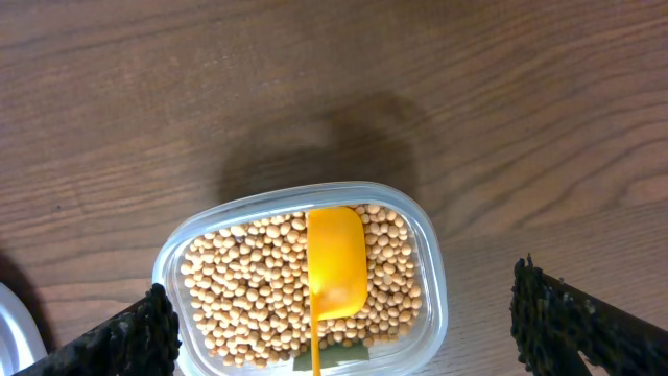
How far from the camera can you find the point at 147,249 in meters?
0.263

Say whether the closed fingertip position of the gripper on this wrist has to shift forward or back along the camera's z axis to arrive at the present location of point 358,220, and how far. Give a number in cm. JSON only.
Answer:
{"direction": "forward", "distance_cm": 10.2}

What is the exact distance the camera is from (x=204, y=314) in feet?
0.674

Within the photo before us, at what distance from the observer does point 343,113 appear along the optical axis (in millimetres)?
240

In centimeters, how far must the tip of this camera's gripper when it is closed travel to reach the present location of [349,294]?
9.8

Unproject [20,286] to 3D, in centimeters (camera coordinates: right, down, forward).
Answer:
(-25.1, 8.1, 27.2)

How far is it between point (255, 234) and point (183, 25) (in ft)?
0.505

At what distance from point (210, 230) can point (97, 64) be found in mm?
156

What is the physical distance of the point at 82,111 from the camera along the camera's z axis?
9.61 inches

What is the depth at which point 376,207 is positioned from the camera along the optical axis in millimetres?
197

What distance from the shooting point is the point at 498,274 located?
26.1 cm

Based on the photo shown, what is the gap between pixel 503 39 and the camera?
0.752 feet

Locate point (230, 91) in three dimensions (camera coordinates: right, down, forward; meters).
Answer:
(-0.071, -0.067, 0.239)

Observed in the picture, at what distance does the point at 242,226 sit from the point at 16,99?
0.663 ft

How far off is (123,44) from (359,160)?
0.185 metres

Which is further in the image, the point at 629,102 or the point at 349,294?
the point at 629,102

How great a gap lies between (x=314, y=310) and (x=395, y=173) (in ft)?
0.369

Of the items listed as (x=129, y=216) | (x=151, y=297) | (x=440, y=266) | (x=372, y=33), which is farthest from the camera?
(x=129, y=216)

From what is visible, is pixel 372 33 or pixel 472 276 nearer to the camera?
pixel 372 33

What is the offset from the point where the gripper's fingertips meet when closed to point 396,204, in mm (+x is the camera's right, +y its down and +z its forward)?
(35, -25, 88)

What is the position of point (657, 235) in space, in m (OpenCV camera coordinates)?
(0.245, 0.037, 0.253)

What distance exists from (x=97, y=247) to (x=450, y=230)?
274 millimetres

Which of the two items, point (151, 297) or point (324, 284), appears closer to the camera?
point (151, 297)

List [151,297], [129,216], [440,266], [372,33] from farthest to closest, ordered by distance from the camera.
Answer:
[129,216], [372,33], [440,266], [151,297]

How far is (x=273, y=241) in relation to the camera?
20.2 centimetres

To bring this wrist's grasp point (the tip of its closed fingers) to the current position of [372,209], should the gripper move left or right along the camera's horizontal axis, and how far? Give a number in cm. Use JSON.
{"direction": "right", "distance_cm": 2.4}

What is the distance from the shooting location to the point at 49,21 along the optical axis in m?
0.233
